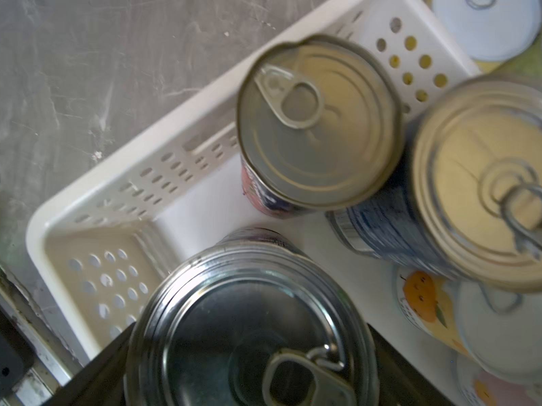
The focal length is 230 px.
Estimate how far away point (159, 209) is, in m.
0.20
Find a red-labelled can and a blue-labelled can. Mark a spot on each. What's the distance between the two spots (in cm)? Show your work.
Red-labelled can: pixel (319, 119), depth ~ 10.1 cm
Blue-labelled can: pixel (491, 183), depth ~ 9.8 cm
Offset across the image ~ 7.7 cm
Depth offset = 10.1 - 9.8 = 0.3 cm
Distance = sqrt(offset across the image**2 + depth offset**2) = sqrt(7.7**2 + 0.3**2) = 7.7 cm
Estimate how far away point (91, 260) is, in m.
0.15
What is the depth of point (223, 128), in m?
0.15
